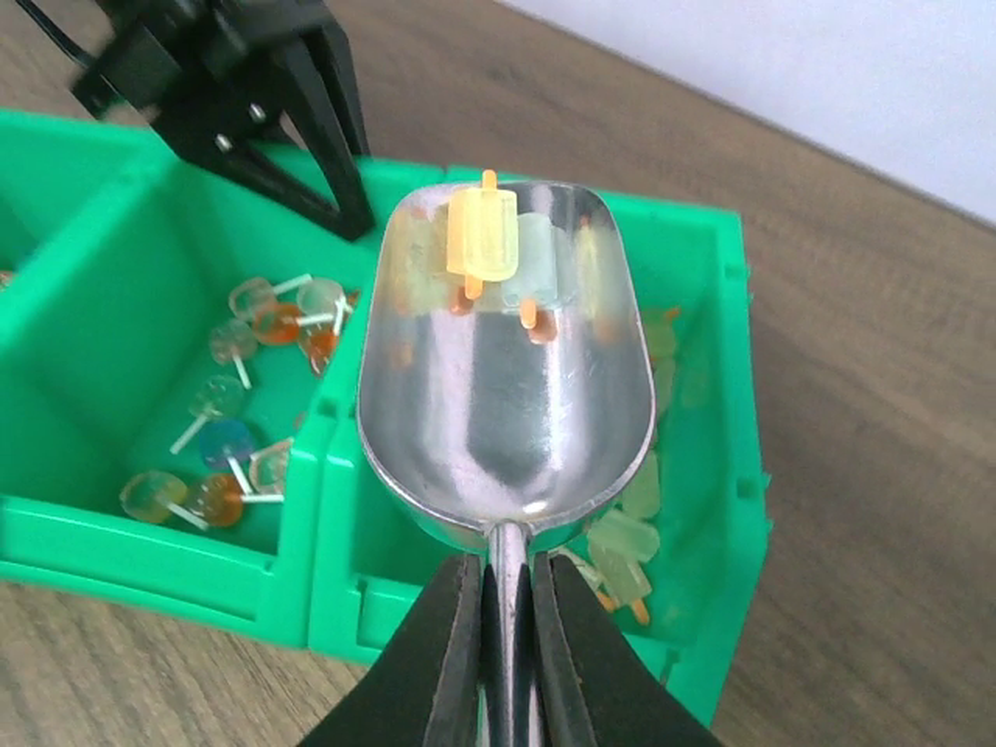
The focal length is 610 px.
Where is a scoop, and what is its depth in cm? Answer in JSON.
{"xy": [506, 436], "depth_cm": 12.0}
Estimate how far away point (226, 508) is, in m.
0.233
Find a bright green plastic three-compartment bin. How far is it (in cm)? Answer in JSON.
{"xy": [126, 241], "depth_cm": 23.4}
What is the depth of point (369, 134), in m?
0.407
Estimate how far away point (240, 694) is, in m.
0.205
